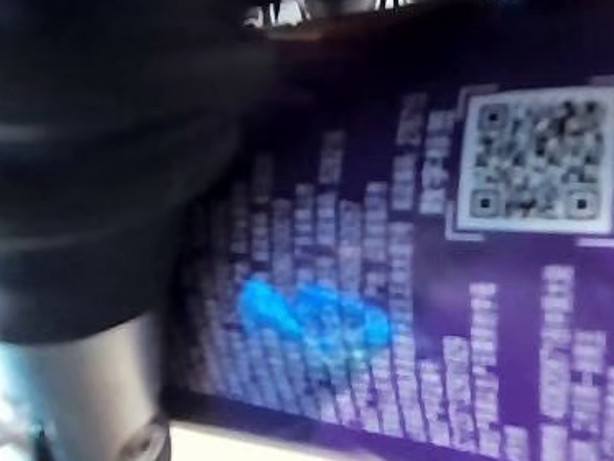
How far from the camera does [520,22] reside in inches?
2.41

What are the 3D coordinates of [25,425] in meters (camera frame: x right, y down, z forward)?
(-0.040, 0.028, 0.074)

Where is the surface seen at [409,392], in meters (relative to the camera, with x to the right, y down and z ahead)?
(0.014, 0.021, 0.064)

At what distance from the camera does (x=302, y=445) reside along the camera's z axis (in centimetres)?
7.5

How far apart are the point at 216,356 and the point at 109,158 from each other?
0.036m

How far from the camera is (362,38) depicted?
0.231 ft

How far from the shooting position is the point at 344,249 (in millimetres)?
65

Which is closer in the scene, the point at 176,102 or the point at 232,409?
the point at 176,102

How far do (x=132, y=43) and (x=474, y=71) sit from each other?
0.039 metres

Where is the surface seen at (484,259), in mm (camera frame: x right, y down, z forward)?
(21, 3, 57)

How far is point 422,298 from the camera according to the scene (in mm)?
61

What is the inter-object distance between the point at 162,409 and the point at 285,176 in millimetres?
45

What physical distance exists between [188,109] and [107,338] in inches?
1.31

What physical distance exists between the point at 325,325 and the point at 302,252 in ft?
0.034

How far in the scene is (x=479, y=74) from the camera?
61 millimetres

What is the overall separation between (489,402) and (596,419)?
0.012m

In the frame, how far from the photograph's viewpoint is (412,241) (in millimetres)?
61

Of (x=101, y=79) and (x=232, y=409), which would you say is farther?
(x=232, y=409)

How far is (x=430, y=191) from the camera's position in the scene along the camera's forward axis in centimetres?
6.0

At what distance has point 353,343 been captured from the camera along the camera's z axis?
66 mm
